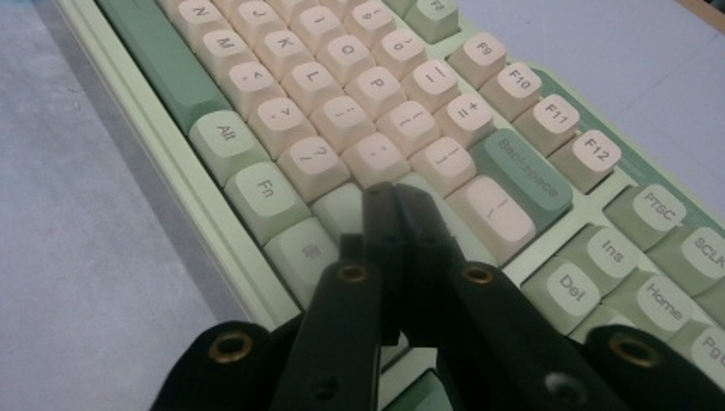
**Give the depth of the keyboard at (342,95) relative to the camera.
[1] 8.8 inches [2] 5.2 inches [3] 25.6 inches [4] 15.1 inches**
2

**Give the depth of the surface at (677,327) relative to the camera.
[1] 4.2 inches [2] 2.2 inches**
1

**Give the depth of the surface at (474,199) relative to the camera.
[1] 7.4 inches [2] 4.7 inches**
2

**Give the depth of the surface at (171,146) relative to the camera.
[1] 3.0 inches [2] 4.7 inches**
2

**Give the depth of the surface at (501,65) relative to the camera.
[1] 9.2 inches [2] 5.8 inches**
2

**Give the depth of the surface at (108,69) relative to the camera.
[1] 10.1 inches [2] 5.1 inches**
2

